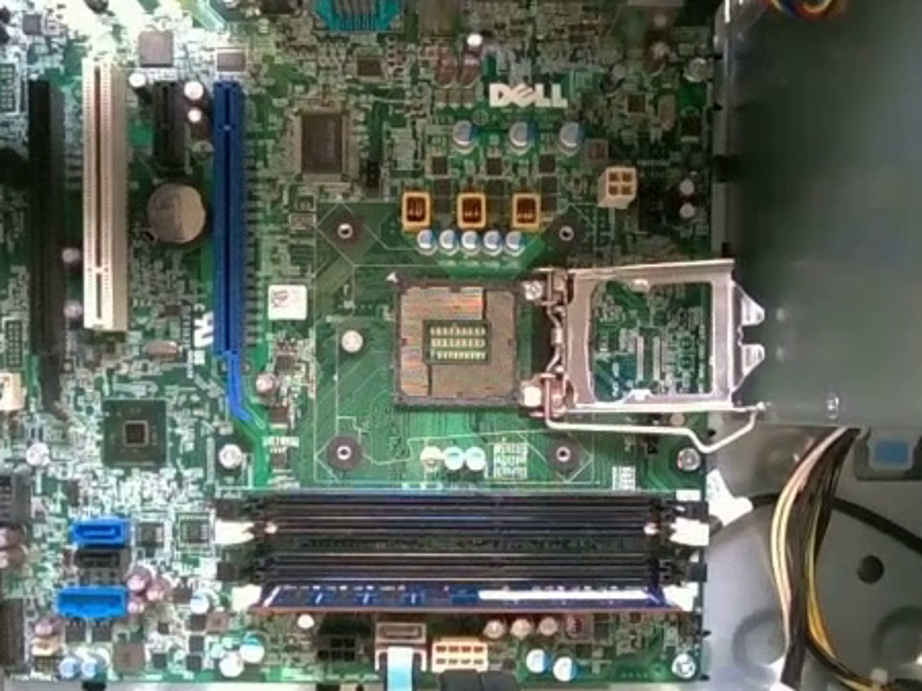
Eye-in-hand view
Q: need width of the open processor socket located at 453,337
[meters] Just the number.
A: 0.040
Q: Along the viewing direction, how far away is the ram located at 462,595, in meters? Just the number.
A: 0.262
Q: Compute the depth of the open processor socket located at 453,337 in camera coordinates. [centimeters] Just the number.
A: 27.6
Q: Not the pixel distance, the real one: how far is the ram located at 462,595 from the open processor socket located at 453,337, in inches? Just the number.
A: 3.4
